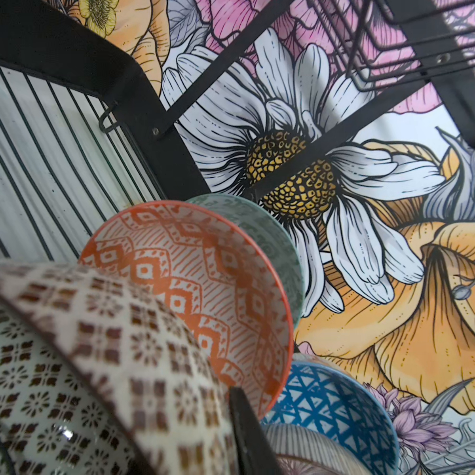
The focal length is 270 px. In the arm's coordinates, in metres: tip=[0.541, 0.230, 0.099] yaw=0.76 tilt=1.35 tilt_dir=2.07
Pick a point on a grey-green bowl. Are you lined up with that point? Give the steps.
Grey-green bowl: at (266, 234)
Where the gripper would land, going straight down: (105, 431)
Gap right in the picture ≈ 0.040 m
Gap up in the picture ≈ 0.097 m
Picture right, in the arm's axes = (cos(yaw), sin(yaw)) = (cos(0.76), sin(0.76)) = (0.725, 0.689)
Picture up, in the arm's axes = (-sin(yaw), cos(yaw)) = (-0.689, 0.725)
Move = gap right · picture right + gap up · picture up = 0.040 · (0.725, 0.689) + 0.097 · (-0.689, 0.725) = (-0.038, 0.098) m
Target = tip + move = (0.541, 0.230) + (-0.038, 0.098) = (0.503, 0.328) m
Distance to move = √((-0.038)² + 0.098²) = 0.105 m
Lined up (within 0.02 m)? 0.105 ≥ 0.02, so no
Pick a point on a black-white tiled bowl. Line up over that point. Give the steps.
Black-white tiled bowl: at (16, 349)
Where the gripper would land, going straight down: (105, 431)
Gap right in the picture ≈ -0.048 m
Gap up in the picture ≈ 0.019 m
Picture right, in the arm's axes = (cos(yaw), sin(yaw)) = (cos(0.76), sin(0.76)) = (0.725, 0.689)
Picture up, in the arm's axes = (-sin(yaw), cos(yaw)) = (-0.689, 0.725)
Move = gap right · picture right + gap up · picture up = -0.048 · (0.725, 0.689) + 0.019 · (-0.689, 0.725) = (-0.048, -0.019) m
Target = tip + move = (0.541, 0.230) + (-0.048, -0.019) = (0.493, 0.211) m
Distance to move = √((-0.048)² + (-0.019)²) = 0.052 m
Lined up before the move (within 0.02 m)? 0.052 ≥ 0.02, so no
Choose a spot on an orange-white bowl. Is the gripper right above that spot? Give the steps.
Orange-white bowl: at (192, 279)
Where the gripper would land, going straight down: (105, 431)
Gap right in the picture ≈ 0.023 m
Gap up in the picture ≈ 0.080 m
Picture right, in the arm's axes = (cos(yaw), sin(yaw)) = (cos(0.76), sin(0.76)) = (0.725, 0.689)
Picture up, in the arm's axes = (-sin(yaw), cos(yaw)) = (-0.689, 0.725)
Move = gap right · picture right + gap up · picture up = 0.023 · (0.725, 0.689) + 0.080 · (-0.689, 0.725) = (-0.038, 0.074) m
Target = tip + move = (0.541, 0.230) + (-0.038, 0.074) = (0.503, 0.304) m
Distance to move = √((-0.038)² + 0.074²) = 0.083 m
Lined up (within 0.02 m)? 0.083 ≥ 0.02, so no
